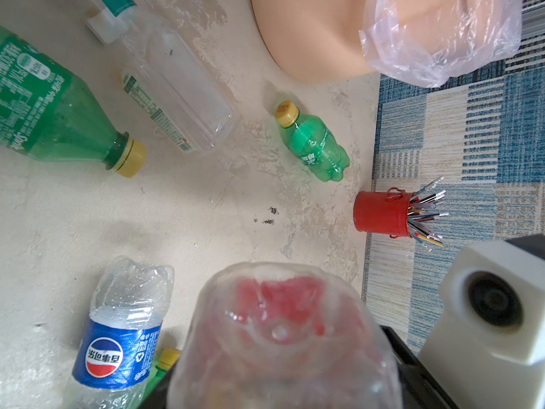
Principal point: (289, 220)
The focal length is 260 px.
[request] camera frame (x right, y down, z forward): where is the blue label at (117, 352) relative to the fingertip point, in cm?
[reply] (-11.9, 4.6, 9.8)
